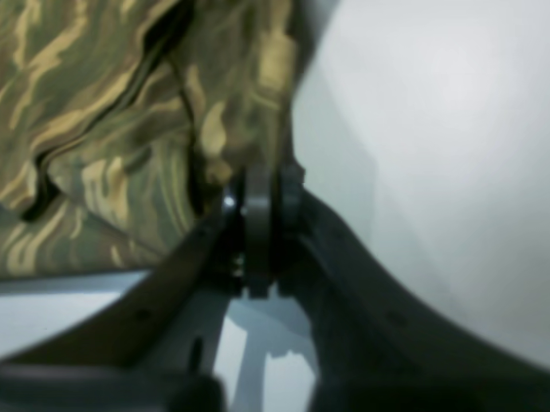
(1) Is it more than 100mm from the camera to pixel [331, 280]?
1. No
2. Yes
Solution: 1
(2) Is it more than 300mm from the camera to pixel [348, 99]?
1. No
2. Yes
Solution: 1
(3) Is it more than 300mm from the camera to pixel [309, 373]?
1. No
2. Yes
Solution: 1
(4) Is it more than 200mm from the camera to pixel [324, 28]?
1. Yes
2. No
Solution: 2
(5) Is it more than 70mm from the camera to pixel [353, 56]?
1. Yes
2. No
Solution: 1
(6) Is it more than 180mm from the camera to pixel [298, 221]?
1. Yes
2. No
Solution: 2
